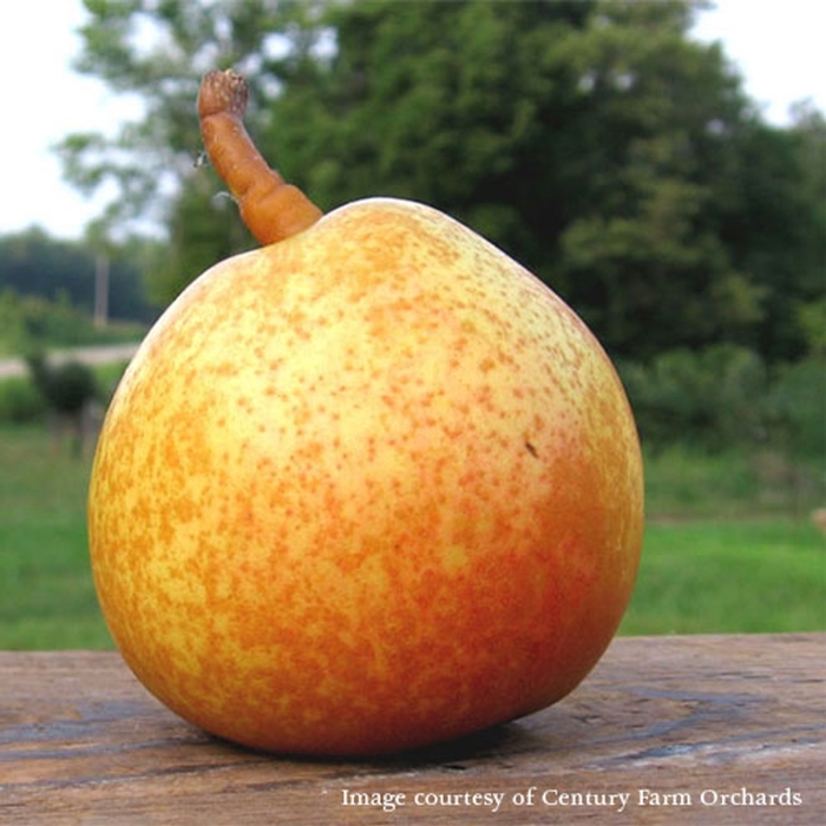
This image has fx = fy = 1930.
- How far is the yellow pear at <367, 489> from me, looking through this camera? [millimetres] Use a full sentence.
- Looking through the camera, the yellow pear at <367, 489> is about 248 millimetres away.
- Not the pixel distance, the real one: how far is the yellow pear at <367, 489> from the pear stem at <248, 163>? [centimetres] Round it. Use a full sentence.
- The distance from the yellow pear at <367, 489> to the pear stem at <248, 163> is 6 centimetres.
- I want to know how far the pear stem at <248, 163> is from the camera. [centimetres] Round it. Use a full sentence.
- The range from the camera to the pear stem at <248, 163> is 28 centimetres.
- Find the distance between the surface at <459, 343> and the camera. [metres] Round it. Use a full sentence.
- From where the picture was taken, the surface at <459, 343> is about 0.26 metres away.
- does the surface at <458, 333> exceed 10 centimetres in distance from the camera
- yes
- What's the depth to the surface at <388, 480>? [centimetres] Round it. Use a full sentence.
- The camera sees the surface at <388, 480> at a depth of 25 centimetres.
